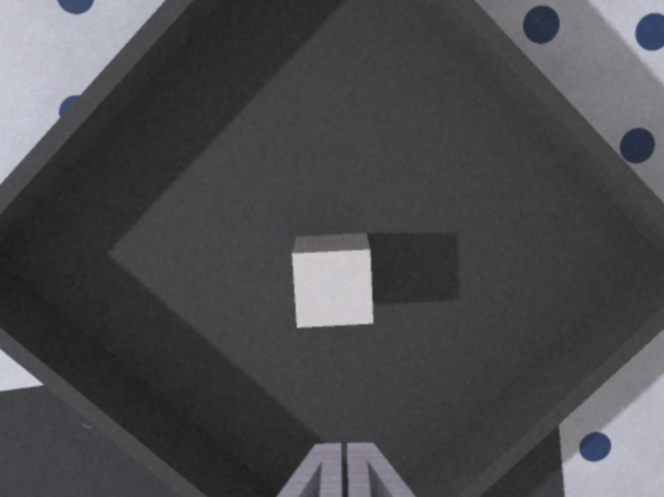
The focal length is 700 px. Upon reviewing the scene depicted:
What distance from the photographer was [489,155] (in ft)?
0.844

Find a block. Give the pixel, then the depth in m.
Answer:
(333, 280), 0.241 m

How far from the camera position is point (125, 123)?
0.835 feet

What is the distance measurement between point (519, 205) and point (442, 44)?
67 mm

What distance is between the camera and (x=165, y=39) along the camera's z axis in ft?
0.729

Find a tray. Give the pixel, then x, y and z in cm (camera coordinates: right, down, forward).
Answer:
(320,136), at (-0.4, -4.1, 25.6)

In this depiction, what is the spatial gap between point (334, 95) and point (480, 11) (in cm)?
6.3

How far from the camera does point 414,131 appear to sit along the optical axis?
0.837 ft

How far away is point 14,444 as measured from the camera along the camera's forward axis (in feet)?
0.945

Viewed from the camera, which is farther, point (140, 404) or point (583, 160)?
point (140, 404)

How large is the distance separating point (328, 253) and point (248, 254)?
0.041 metres

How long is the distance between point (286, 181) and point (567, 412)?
0.428 feet

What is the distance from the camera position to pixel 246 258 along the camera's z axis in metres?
0.267

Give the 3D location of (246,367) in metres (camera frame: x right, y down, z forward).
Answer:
(-0.034, 0.047, 0.277)

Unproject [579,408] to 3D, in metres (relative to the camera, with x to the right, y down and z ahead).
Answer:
(0.102, 0.066, 0.285)

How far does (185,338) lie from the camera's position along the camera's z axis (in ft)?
0.900

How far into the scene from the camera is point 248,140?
0.840 ft
